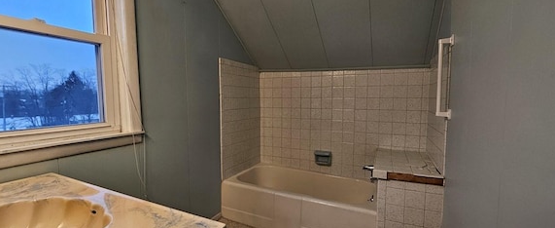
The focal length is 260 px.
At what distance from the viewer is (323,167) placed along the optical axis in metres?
2.86

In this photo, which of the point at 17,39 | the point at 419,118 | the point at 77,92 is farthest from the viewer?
the point at 419,118

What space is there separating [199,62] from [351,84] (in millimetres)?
1528

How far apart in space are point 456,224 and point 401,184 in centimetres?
50

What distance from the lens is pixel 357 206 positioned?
1965 mm

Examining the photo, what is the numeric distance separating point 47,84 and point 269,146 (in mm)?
2159

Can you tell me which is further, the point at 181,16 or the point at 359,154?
the point at 359,154

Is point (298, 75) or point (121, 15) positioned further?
point (298, 75)

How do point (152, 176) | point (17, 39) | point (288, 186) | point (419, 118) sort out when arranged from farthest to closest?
1. point (288, 186)
2. point (419, 118)
3. point (152, 176)
4. point (17, 39)

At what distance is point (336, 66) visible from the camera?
2.69 meters

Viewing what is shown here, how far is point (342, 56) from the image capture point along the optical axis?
2511mm

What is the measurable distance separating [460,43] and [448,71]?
353mm

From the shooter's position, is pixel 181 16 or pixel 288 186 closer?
pixel 181 16

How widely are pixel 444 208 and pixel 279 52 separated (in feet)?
6.20

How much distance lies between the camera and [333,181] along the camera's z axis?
9.14 feet

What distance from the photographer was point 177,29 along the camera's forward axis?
189 centimetres

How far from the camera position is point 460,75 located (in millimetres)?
1337

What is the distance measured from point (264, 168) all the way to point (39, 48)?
7.33ft

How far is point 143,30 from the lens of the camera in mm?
1649

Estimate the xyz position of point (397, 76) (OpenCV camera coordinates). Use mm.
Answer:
(1155, -361, 2516)

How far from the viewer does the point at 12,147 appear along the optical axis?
1.12m

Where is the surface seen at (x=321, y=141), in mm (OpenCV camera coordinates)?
(482, 308, 2848)

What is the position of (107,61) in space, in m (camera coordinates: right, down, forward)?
(-1.03, -0.31, 1.53)
